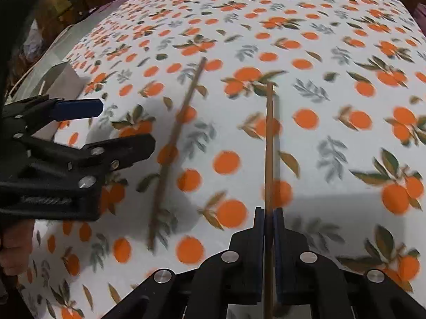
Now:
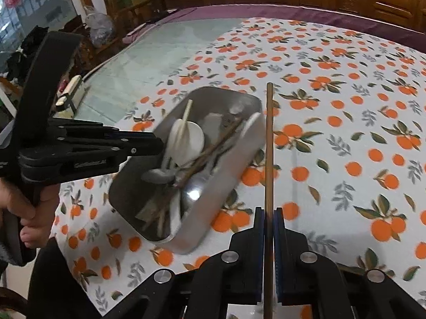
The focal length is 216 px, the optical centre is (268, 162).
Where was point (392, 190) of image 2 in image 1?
[151, 98]
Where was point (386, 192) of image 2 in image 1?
[145, 101]
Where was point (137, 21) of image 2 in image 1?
[63, 26]
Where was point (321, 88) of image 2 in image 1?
[139, 36]
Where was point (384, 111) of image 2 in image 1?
[186, 32]
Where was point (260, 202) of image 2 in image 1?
[62, 139]
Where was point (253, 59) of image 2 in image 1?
[108, 34]
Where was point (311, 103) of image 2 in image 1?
[123, 51]
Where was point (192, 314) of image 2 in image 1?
on the gripper
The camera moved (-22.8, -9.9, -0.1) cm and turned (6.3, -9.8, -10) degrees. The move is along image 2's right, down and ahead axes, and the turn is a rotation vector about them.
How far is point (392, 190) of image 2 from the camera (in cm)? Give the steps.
In image 1: (151, 98)
Lens distortion: too large to triangulate
Depth by eye ≈ 22.9 cm
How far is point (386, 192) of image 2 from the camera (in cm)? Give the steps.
In image 1: (145, 101)
Lens distortion: too large to triangulate
Depth by eye ≈ 22.9 cm
